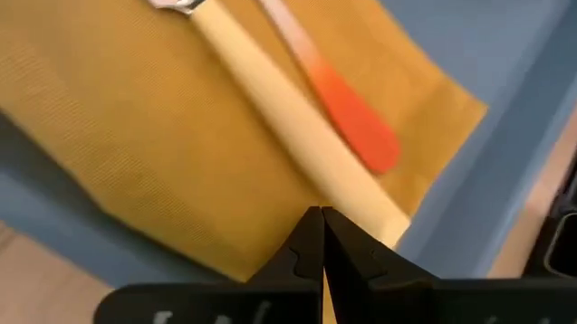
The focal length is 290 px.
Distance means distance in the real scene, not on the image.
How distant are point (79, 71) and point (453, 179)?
0.527 ft

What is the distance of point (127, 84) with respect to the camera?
9.0 cm

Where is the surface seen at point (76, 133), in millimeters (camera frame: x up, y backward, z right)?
(8, -84, -61)

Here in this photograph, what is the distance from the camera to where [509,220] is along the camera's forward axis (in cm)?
13.4

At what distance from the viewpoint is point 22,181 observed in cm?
8.1

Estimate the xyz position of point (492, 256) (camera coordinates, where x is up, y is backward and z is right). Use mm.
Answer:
(-43, -129, 92)

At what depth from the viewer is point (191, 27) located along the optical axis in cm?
9.8

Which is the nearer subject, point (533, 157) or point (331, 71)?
point (331, 71)

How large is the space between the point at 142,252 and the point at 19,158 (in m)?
0.043

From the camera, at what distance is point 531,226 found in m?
0.168

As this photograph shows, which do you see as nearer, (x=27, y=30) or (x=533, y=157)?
(x=27, y=30)

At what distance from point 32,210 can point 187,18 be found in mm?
73

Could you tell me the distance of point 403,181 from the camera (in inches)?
5.07

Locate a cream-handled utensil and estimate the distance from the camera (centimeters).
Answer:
(280, 94), 10.3 centimeters

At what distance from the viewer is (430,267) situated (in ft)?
0.441

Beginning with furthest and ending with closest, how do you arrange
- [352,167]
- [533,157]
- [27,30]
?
1. [533,157]
2. [352,167]
3. [27,30]

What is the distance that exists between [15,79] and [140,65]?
31mm

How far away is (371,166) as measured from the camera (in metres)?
0.119
